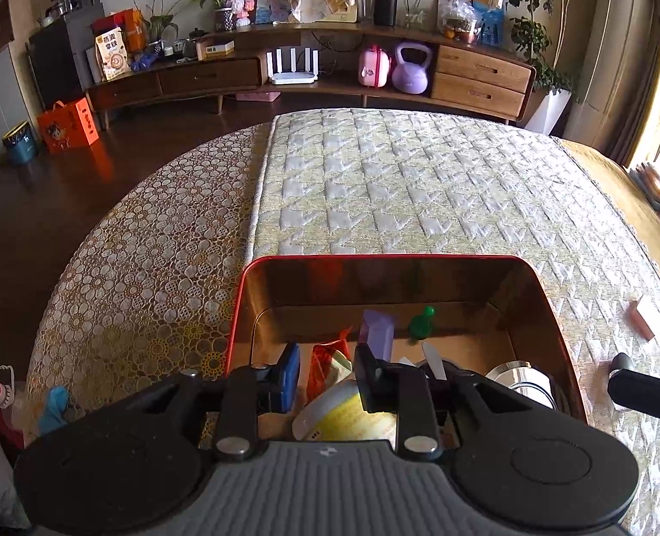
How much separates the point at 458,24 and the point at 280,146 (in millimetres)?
1436

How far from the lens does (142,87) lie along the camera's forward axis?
1325mm

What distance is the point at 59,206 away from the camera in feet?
3.579

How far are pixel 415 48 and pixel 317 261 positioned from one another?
150.8 cm

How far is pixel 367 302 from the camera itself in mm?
213

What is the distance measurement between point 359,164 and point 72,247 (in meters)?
1.167

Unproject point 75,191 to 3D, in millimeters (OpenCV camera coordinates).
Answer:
(-1226, -375, 1150)

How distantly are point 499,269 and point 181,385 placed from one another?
0.188 meters

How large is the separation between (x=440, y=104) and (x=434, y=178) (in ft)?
4.226

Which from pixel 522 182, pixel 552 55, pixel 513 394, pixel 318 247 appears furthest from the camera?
pixel 552 55

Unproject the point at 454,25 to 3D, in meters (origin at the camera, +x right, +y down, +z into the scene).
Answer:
(0.600, -1.172, 1.125)

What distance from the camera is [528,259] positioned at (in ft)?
0.864

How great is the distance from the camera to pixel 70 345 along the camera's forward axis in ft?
0.652

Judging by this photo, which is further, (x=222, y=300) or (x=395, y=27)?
(x=395, y=27)

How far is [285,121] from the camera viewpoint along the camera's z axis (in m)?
0.402

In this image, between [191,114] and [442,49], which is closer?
[442,49]

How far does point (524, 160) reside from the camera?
38.8cm

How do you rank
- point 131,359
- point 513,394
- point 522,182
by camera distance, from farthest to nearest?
1. point 522,182
2. point 131,359
3. point 513,394

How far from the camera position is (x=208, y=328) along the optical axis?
0.218m

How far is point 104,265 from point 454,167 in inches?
15.77

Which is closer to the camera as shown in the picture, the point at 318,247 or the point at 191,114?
the point at 318,247

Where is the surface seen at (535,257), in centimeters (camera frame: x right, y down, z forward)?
(20.0, -1.1, 26.5)

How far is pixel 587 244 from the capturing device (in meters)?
0.283
